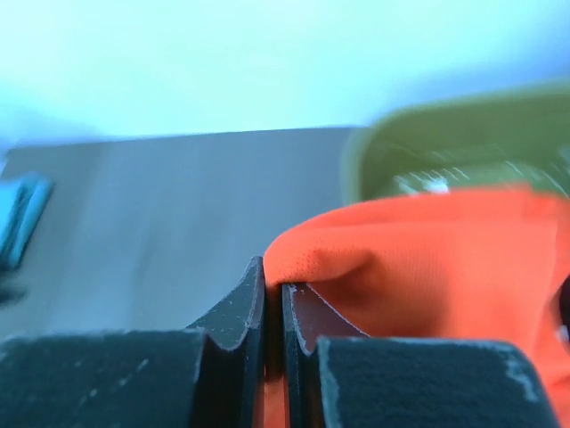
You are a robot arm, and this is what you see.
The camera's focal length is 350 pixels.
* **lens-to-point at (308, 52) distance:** 46.5 centimeters.
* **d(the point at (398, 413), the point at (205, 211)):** 60.8 centimeters.
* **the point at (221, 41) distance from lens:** 47.3 centimeters.
